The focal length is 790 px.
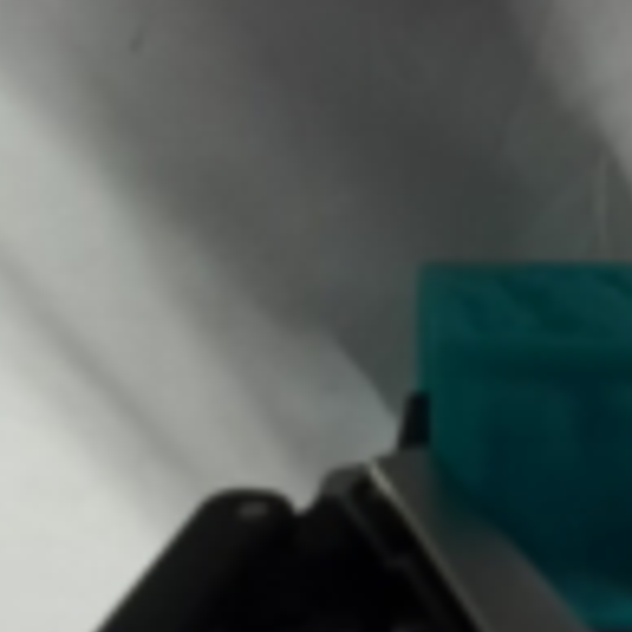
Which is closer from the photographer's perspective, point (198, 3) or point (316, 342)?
point (198, 3)

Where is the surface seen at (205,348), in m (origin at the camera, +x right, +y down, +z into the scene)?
(-0.026, 0.008, 0.191)

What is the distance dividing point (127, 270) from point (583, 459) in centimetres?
11.8

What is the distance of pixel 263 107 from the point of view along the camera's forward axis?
0.172 m

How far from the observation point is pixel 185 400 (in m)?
0.196

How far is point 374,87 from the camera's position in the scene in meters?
0.168

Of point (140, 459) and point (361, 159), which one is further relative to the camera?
point (140, 459)

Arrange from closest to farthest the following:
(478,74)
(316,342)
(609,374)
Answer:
1. (609,374)
2. (478,74)
3. (316,342)

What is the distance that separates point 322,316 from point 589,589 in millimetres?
93

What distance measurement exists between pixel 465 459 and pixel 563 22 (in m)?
0.101

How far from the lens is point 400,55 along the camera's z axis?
16.6 cm

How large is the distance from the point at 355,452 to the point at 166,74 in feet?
0.320

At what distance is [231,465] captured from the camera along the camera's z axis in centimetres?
20.0

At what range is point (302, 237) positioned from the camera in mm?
180

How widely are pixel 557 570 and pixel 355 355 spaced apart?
0.086 m

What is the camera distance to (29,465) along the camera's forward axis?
0.205m

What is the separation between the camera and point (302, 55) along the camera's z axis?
168 mm

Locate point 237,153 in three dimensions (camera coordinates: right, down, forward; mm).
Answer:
(-17, -36, 176)

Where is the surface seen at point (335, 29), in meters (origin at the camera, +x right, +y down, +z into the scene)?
(0.004, -0.060, 0.166)

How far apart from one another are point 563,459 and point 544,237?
0.262 ft

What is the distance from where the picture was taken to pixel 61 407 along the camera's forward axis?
199 mm

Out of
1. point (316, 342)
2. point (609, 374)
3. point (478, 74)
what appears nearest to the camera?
point (609, 374)

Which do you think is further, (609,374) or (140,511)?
(140,511)
